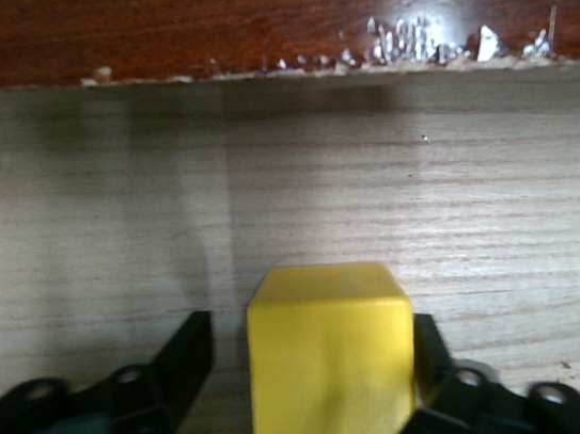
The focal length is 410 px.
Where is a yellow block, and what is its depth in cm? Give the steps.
Pixel: (330, 326)
Endpoints: (249, 350), (413, 348)
Size in pixels = sqrt((413 - 249)**2 + (350 - 348)**2) = 164 px
True size ~ 4.9 cm
Depth = focal length * true size / size in pixels = 410 * 4.9 / 164 = 12.3 cm
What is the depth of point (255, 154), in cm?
16.8
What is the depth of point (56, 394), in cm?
10.2
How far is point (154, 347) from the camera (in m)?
0.166
